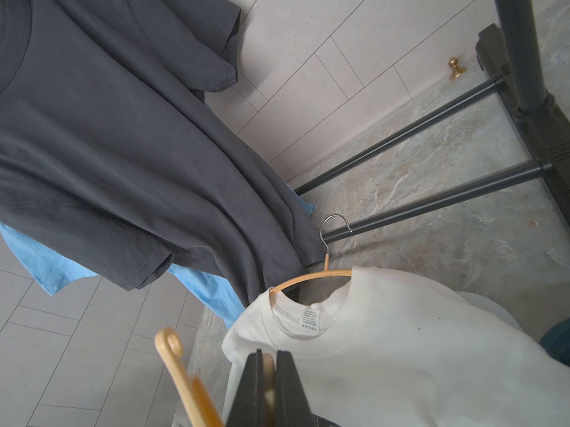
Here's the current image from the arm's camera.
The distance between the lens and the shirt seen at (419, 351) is 21 centimetres.
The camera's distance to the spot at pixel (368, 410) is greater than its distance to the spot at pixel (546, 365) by 3 centimetres.
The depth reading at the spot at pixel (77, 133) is 34 centimetres.
